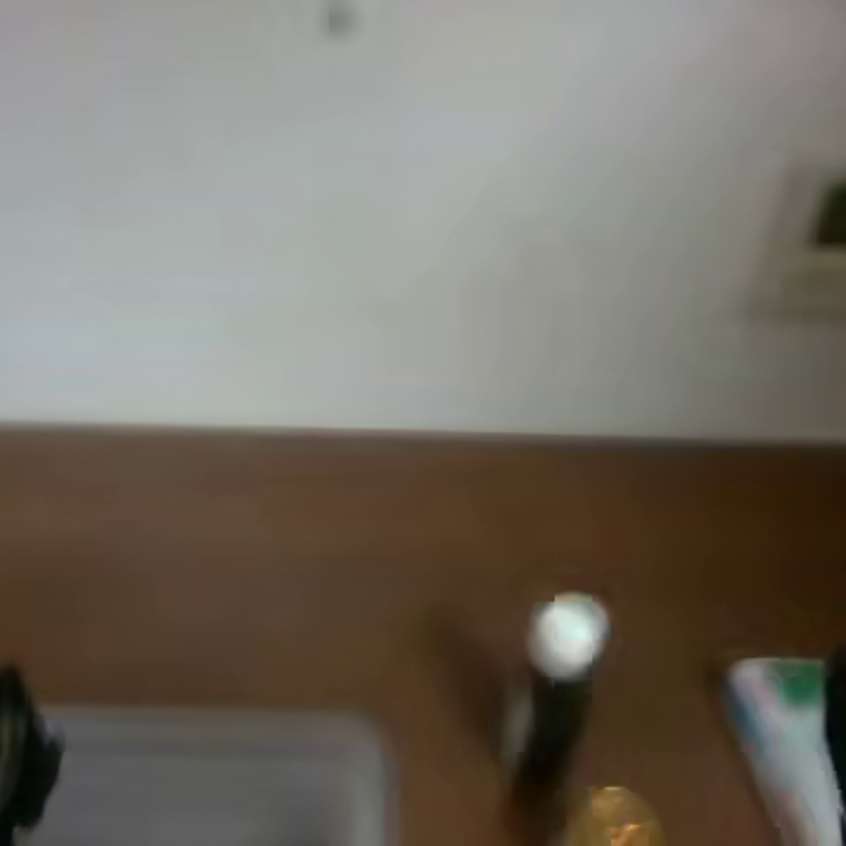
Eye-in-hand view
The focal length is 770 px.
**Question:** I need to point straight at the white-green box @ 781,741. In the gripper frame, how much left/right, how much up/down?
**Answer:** It's 211 mm to the right and 265 mm down.

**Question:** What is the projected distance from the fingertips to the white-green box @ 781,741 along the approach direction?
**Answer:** Roughly 238 mm.

